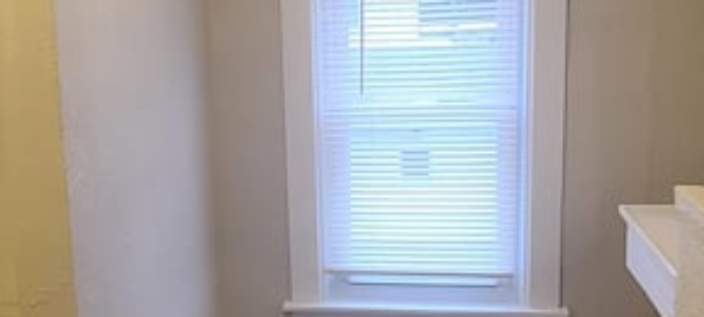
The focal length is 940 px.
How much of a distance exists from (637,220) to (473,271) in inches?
25.0

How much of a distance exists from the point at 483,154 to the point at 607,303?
612 mm

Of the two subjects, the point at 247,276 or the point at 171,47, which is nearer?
the point at 171,47

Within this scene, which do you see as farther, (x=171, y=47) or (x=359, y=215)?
(x=359, y=215)

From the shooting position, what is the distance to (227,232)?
314 cm

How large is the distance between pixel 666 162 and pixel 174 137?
147 centimetres

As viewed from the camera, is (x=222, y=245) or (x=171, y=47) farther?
(x=222, y=245)

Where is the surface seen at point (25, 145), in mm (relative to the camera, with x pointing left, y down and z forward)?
(651, -27, 1836)

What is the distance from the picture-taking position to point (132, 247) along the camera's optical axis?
7.43 feet

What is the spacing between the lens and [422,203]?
306cm

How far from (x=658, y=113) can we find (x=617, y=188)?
0.84 feet

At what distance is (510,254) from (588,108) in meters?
0.52

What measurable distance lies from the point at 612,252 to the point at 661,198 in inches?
8.6

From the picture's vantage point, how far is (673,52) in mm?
2862

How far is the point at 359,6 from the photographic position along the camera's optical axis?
2.95 m

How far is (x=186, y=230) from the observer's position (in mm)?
2750

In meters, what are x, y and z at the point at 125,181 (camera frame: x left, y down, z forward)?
(0.54, 0.05, 2.21)

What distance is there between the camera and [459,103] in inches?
117

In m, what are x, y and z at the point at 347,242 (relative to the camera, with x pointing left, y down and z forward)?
(0.02, 0.28, 3.14)

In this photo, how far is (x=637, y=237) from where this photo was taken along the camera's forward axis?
2535 millimetres

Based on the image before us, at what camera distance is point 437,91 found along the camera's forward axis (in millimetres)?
2980
